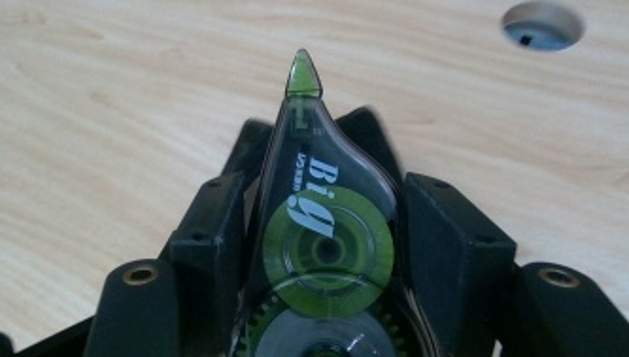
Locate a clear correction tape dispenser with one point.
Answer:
(327, 246)

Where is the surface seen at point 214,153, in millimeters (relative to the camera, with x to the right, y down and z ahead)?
(-65, -16, 263)

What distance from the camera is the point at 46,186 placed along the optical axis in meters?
0.26

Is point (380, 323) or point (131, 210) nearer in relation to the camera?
point (380, 323)

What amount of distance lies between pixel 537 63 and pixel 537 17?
0.146 feet

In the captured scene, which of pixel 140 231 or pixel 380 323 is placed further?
pixel 140 231

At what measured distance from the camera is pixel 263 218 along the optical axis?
8.6 cm

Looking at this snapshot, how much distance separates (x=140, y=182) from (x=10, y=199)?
9.3 centimetres

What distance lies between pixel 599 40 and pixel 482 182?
0.13 meters

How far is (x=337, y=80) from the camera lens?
0.28 metres

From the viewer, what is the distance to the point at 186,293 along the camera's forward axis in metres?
0.07

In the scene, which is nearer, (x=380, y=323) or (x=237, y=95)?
(x=380, y=323)

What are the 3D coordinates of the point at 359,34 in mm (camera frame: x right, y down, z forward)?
(32, -104, 304)

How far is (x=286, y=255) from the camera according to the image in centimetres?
8.2

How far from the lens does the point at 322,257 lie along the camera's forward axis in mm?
82

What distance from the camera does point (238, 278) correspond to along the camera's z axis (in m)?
0.08

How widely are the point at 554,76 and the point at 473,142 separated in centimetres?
7.3

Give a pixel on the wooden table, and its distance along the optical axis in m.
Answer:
(74, 104), 0.298 m

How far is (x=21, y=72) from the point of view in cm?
32.3
